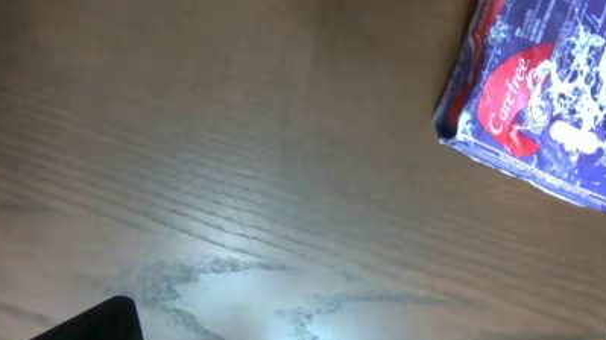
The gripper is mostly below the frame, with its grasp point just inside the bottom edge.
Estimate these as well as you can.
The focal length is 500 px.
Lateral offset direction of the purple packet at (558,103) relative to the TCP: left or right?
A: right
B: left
A
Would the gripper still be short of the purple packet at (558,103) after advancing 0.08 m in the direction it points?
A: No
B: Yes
B
